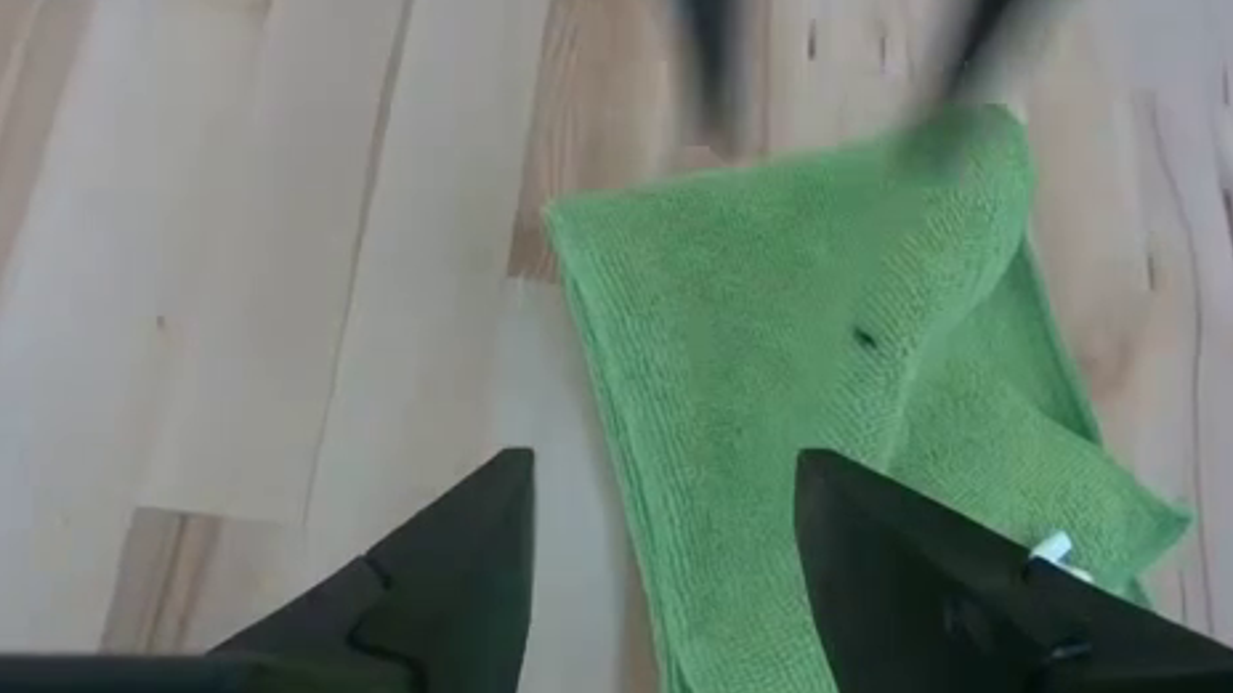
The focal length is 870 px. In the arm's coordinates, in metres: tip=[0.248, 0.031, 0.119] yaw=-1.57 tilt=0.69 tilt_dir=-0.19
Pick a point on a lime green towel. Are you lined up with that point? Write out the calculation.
Lime green towel: pixel (809, 304)
Spot straight below the gripper: (547, 552)
Offset right in the image: about 0.075 m
Offset up in the image: about 0.072 m
Image right, in the arm's axes = (cos(yaw), sin(yaw)) = (cos(-1.57), sin(-1.57)) = (0.001, -1.000)
Image up, in the arm's axes = (-sin(yaw), cos(yaw)) = (1.000, 0.001)
Move = offset right * image right + offset up * image up = 0.075 * (0.001, -1.000) + 0.072 * (1.000, 0.001) = (0.072, -0.075) m
New position = tip + move = (0.248, 0.031) + (0.072, -0.075) = (0.320, -0.044) m
Length of the move = sqrt(0.072^2 + (-0.075)^2) = 0.104 m
Lined up (within 0.02 m)? 0.104 >= 0.02, so no
